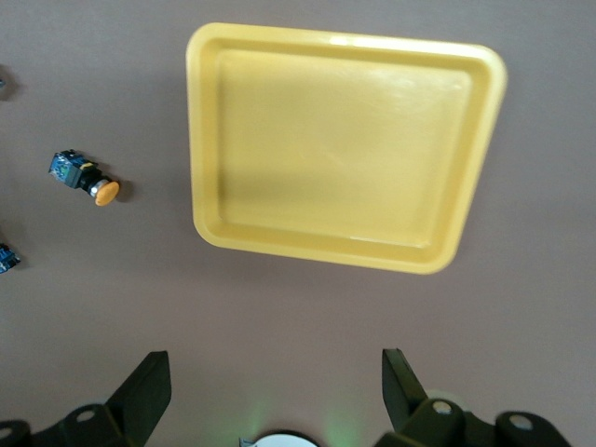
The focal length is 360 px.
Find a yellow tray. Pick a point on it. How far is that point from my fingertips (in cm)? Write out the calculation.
Where the fingertips would meet: pixel (276, 356), depth ≈ 16.4 cm
Yellow tray: pixel (338, 143), depth ≈ 43.2 cm
Forward = object depth - fingertip depth = 43.2 - 16.4 = 26.8 cm
Right of the fingertips ≈ 5.7 cm
Down from the fingertips ≈ -15.7 cm
Distance = √(forward² + right² + down²) = √(26.8² + 5.7² + (-15.7)²) = 31.6 cm
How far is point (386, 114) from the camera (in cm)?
41.1
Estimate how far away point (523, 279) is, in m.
0.472
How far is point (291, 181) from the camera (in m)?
0.459
